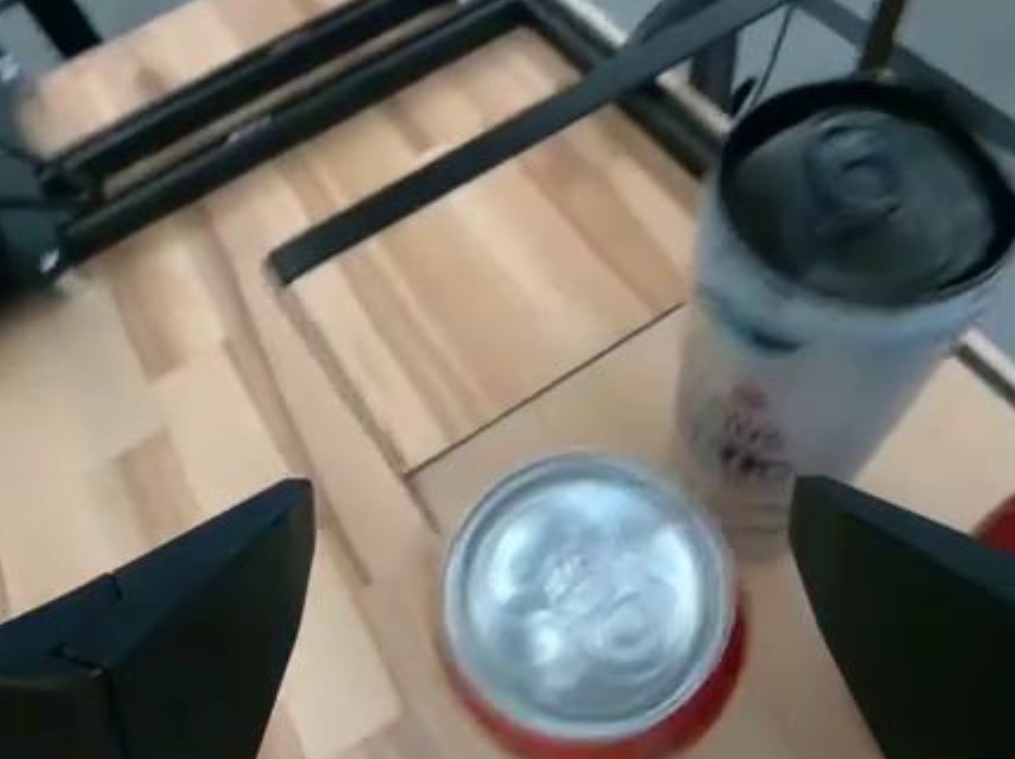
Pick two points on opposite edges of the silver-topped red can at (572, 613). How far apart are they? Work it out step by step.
Actual size ≈ 5.6 cm
Endpoints: (441, 613), (741, 613)
Apparent size = 741 - 441 = 300 px
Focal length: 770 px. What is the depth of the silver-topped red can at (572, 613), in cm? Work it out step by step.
Depth = focal length × actual size / apparent size = 770 × 5.6 / 300 = 14.4 cm
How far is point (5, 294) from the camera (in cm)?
40.6
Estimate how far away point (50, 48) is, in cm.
122.0
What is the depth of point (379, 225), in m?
0.180
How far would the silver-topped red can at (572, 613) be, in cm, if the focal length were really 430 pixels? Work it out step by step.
Depth = focal length × actual size / apparent size = 430 × 5.6 / 300 = 8.0 cm
